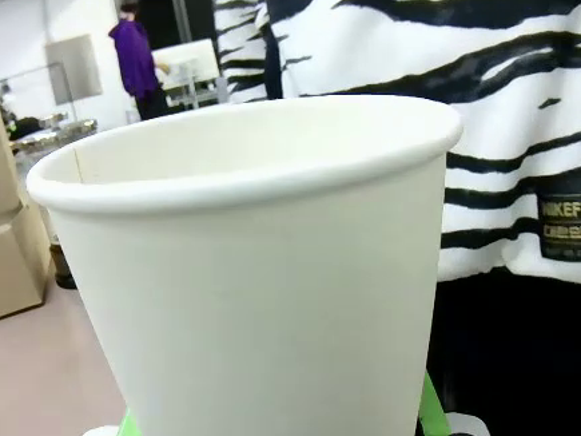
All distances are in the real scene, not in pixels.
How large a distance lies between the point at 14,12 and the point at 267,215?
6.434 meters

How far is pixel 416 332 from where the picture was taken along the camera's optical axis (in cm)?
8.4

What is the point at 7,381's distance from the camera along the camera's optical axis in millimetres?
334

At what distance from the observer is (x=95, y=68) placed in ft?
18.033

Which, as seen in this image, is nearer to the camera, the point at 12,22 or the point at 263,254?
the point at 263,254

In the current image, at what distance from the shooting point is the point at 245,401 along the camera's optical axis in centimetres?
7.4

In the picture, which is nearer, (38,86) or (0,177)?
(0,177)

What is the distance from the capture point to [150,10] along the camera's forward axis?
5573 millimetres

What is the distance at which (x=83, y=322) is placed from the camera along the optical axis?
0.412m

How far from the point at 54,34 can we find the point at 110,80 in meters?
0.957

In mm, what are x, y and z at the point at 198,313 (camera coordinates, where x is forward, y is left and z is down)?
(67, 13, 14)

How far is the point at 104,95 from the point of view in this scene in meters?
5.629

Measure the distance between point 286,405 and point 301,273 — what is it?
25mm

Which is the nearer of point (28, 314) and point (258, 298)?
point (258, 298)

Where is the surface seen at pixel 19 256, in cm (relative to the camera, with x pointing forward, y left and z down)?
(43.5, 27.1, 3.5)

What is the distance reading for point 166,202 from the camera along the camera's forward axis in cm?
5.9

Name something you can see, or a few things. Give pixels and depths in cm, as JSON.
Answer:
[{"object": "cup", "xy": [255, 312], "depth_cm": 6.7}]

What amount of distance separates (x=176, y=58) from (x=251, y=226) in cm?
507.2
